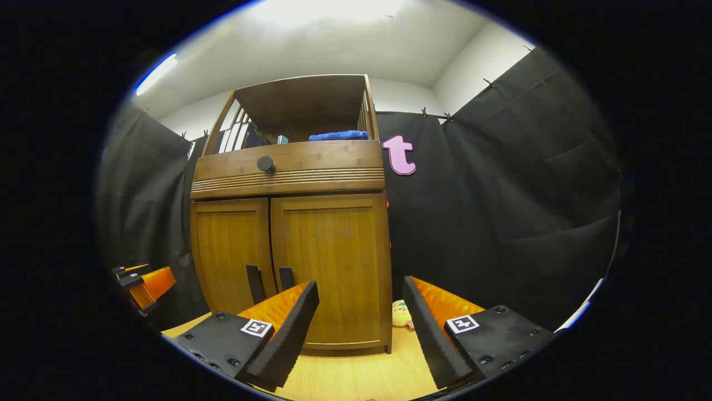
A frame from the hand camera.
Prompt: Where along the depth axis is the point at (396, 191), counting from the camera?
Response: 105.2 cm

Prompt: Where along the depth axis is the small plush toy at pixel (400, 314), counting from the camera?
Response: 62.3 cm

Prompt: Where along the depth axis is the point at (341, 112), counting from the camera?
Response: 83.6 cm

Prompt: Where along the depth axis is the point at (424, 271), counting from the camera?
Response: 97.3 cm

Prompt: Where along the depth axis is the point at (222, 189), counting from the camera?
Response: 39.6 cm

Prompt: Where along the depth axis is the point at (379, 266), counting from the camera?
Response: 41.8 cm

